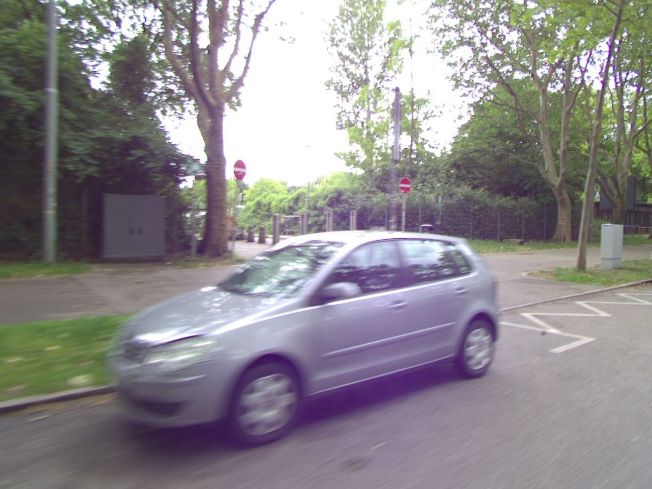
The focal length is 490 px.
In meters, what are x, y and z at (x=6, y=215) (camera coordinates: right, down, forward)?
(-7.81, -0.70, 12.34)

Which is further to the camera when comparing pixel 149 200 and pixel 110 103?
pixel 110 103

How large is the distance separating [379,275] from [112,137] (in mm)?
10534

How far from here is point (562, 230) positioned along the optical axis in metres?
28.0

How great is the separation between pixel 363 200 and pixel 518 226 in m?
9.14

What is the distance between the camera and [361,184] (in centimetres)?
3138

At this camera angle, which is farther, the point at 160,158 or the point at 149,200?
the point at 149,200

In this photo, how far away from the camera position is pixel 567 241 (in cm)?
2661

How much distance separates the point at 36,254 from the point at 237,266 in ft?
32.5

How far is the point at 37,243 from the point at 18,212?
3.32 ft

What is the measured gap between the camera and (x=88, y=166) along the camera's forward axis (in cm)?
1217

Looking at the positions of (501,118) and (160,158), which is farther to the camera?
(501,118)

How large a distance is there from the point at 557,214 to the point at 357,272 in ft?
94.6

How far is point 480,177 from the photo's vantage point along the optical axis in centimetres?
2789

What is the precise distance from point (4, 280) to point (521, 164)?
2935 centimetres

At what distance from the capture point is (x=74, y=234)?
13.6 m

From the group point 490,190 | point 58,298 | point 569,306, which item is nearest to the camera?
point 58,298

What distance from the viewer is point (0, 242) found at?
12599 mm

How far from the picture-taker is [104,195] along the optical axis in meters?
12.9

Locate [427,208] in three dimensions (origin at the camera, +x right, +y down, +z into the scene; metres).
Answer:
(4.85, -1.65, 23.14)

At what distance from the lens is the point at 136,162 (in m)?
13.4

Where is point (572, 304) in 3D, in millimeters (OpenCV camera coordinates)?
(4574, 1064, 9056)

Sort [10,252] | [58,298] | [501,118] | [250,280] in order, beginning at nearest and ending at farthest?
[250,280] → [58,298] → [10,252] → [501,118]
